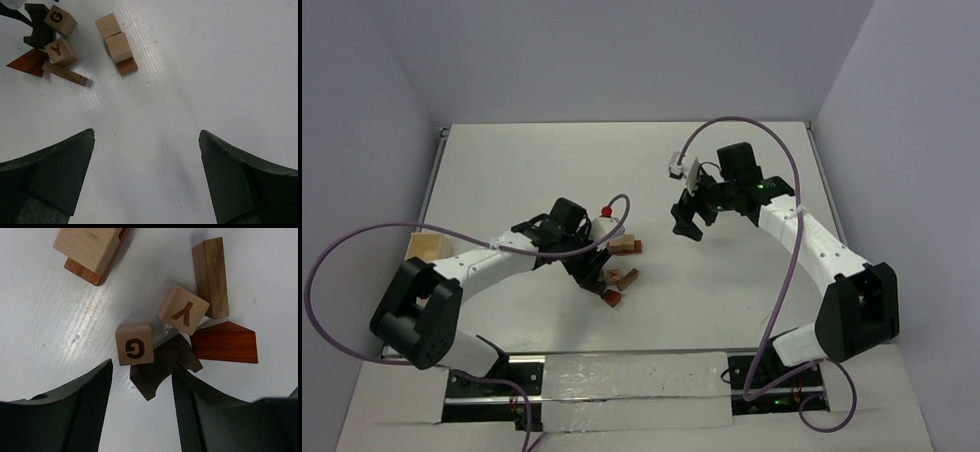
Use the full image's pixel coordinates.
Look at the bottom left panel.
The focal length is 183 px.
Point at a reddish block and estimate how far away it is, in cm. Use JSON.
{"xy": [83, 273], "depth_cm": 14.5}
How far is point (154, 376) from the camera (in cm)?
17.2
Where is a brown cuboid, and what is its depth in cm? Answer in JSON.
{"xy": [210, 277], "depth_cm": 13.8}
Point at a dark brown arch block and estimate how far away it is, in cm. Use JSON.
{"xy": [158, 370], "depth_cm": 17.3}
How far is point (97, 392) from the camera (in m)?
0.106
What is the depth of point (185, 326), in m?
0.148
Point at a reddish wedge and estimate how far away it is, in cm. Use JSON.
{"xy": [224, 342], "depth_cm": 16.0}
